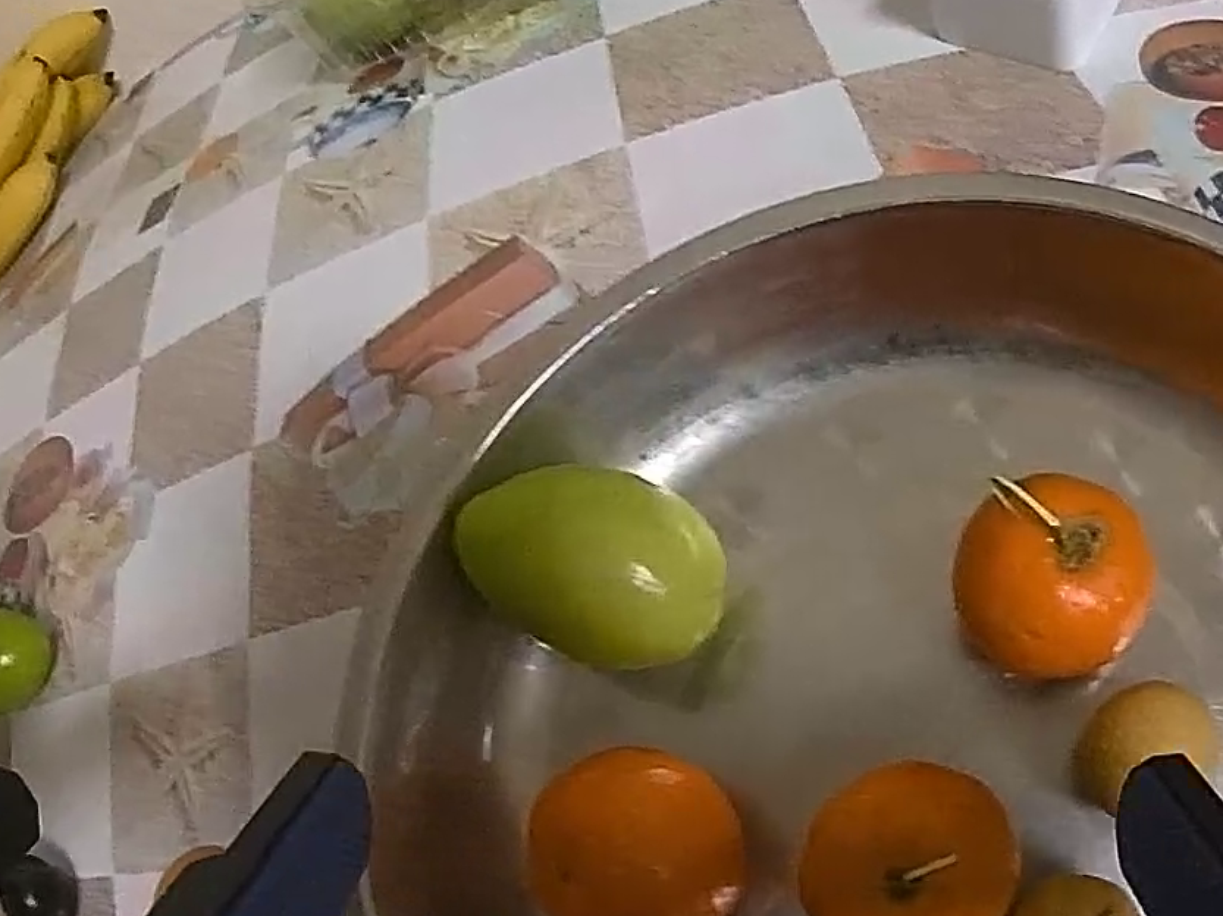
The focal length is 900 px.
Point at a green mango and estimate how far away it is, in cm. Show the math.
Location: (590, 560)
Edges: (478, 495), (715, 628)
Size in pixels = √((715 - 478)² + (628 - 495)²) = 272 px
True size ≈ 5.4 cm
Distance = focal length · true size / size in pixels = 900 · 5.4 / 272 = 17.9 cm
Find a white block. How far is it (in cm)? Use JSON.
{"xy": [990, 3], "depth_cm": 22.0}
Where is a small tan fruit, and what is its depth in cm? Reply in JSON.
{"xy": [1153, 718], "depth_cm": 13.9}
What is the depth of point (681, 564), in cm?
16.7
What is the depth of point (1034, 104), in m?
0.225
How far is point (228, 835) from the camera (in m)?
0.201
